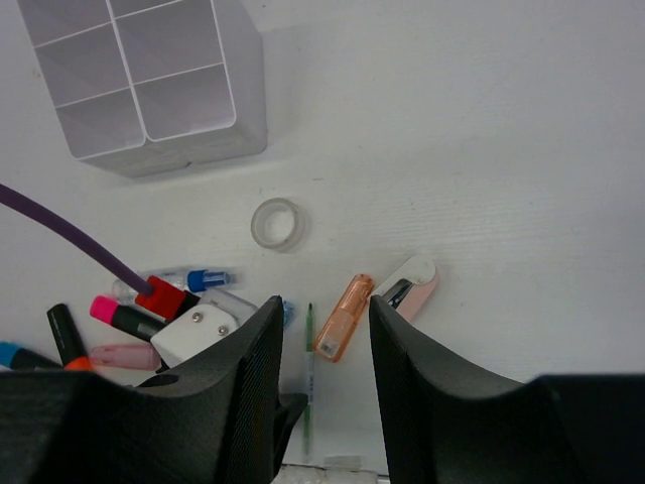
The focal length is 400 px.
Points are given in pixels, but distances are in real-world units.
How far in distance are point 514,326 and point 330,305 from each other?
0.533ft

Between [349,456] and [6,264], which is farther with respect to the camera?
[6,264]

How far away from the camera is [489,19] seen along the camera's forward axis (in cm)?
36.9

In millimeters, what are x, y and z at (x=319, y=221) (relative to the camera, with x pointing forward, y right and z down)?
(391, -10, -26)

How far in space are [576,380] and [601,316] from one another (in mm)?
345

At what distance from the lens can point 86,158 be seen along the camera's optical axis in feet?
1.30

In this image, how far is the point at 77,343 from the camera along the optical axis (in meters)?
0.45

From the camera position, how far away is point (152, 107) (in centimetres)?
37.5

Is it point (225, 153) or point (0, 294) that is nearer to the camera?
point (225, 153)

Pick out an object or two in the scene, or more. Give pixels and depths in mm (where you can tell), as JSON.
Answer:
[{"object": "pink eraser", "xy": [126, 355], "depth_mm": 419}, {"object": "tape ring", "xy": [276, 223]}, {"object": "blue-capped glue pen", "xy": [203, 279], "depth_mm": 392}, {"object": "pink-ended highlighter", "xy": [126, 315], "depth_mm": 423}]

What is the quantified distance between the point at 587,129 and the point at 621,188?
0.06 metres

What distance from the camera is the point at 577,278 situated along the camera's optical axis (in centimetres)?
32.3

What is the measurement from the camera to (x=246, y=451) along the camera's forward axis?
0.08 meters

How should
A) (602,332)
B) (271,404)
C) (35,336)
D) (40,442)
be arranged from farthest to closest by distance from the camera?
1. (35,336)
2. (602,332)
3. (271,404)
4. (40,442)

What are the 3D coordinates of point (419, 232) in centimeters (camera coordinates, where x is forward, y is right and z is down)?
(36.3, 8.2, -1.4)

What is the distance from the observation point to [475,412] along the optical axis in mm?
45

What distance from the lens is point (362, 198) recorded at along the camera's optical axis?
1.253ft

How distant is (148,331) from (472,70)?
0.41 m
